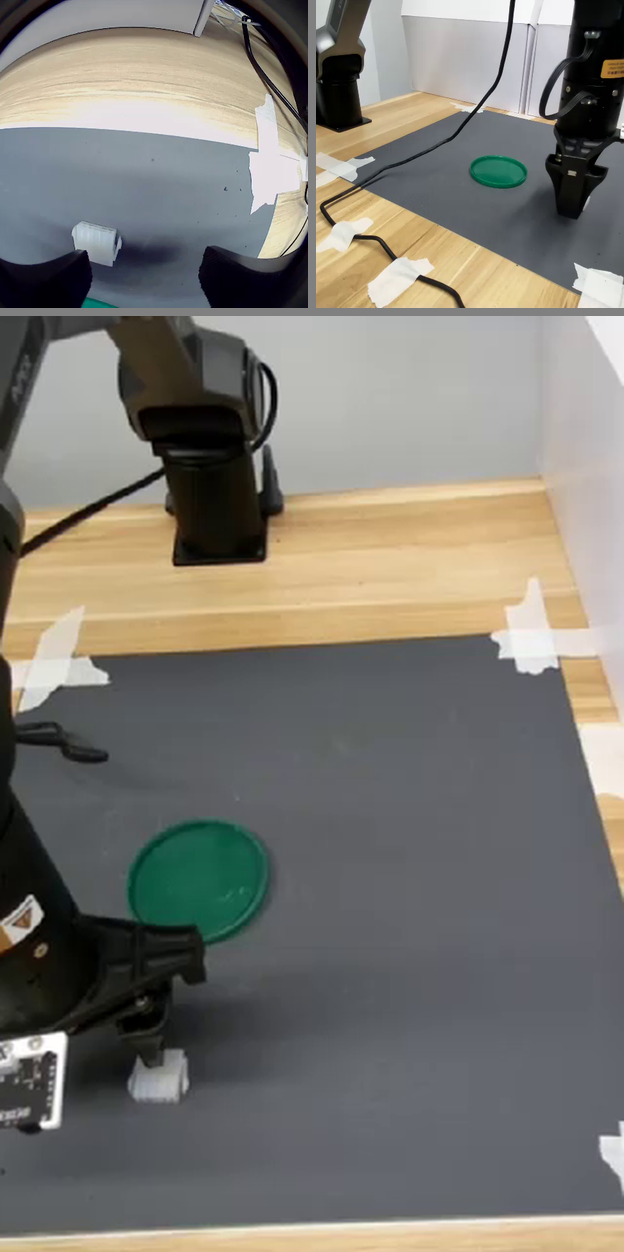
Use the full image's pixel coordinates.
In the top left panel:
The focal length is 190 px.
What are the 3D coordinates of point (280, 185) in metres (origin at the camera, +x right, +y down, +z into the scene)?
(0.108, 0.025, 0.105)

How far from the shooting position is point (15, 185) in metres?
0.097

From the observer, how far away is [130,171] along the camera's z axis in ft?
0.334

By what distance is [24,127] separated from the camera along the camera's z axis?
10.2 cm

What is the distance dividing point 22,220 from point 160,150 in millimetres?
124

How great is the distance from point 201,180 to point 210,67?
0.270 feet

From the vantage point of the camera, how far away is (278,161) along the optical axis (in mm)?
106

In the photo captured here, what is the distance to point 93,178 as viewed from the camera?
101 mm

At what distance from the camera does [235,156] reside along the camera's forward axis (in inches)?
4.13

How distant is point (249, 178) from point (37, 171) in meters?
0.144

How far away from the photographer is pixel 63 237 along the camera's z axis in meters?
0.096

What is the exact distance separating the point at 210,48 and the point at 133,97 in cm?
8.3

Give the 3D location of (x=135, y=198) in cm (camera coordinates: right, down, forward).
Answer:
(-1.0, 2.5, 10.1)

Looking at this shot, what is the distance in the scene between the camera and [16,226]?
3.66 inches
